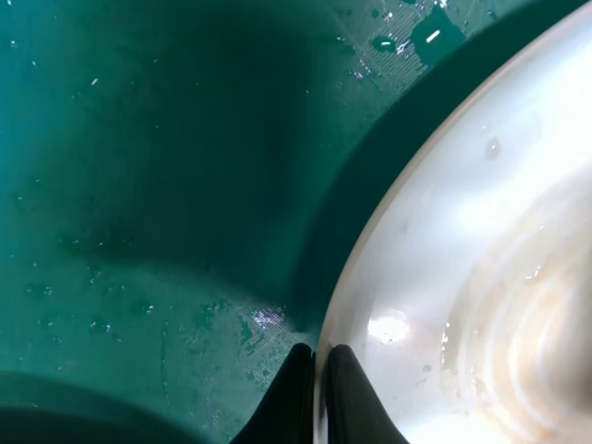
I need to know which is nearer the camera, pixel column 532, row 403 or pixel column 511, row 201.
Pixel column 511, row 201.
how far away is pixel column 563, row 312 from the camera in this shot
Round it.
10 cm.
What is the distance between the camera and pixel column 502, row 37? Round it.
8 cm.
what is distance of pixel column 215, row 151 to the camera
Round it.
9 cm.
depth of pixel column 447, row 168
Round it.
9 cm.
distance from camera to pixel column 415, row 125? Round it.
9 cm.
